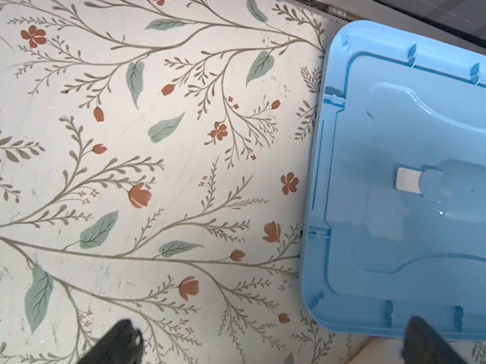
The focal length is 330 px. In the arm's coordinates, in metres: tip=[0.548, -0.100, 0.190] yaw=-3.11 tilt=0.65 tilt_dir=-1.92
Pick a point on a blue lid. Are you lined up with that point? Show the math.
Blue lid: pixel (454, 219)
Where the gripper would land, going straight down: (205, 250)
Error right in the image ≈ 0.233 m
Error up in the image ≈ 0.018 m
Image right, in the arm's axes = (cos(yaw), sin(yaw)) = (cos(-3.11), sin(-3.11)) = (-1.000, -0.032)
Image up, in the arm's axes = (-sin(yaw), cos(yaw)) = (0.032, -1.000)
Move = error right × image right + error up × image up = 0.233 × (-1.000, -0.032) + 0.018 × (0.032, -1.000) = (-0.232, -0.025) m
Goal = tip + move = (0.548, -0.100) + (-0.232, -0.025) = (0.316, -0.125) m
Length of the move = √((-0.232)² + (-0.025)²) = 0.233 m
Lined up (within 0.02 m)? 0.233 ≥ 0.02, so no
